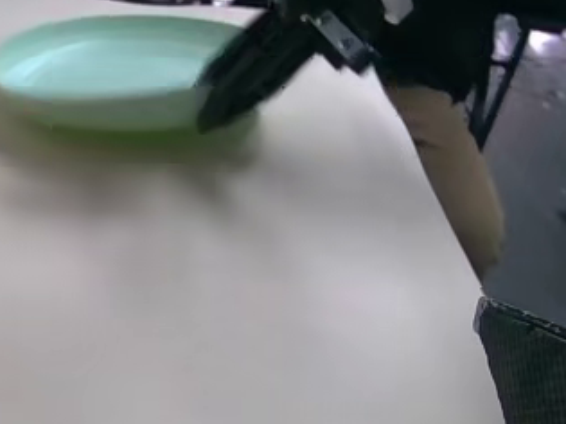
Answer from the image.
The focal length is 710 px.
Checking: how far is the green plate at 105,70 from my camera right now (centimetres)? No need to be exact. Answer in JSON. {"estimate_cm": 50}
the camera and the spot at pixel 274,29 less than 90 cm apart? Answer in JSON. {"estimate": true}
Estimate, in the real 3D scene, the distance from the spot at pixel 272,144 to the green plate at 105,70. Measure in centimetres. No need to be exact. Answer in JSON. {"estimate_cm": 15}
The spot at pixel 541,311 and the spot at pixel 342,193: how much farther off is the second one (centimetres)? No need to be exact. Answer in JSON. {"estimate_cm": 30}
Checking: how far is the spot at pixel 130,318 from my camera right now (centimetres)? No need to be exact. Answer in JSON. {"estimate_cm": 28}
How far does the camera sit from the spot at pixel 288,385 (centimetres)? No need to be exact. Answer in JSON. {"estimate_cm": 26}
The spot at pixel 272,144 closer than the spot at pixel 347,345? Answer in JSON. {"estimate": false}
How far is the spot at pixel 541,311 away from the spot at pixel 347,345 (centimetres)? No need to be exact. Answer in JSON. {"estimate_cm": 20}
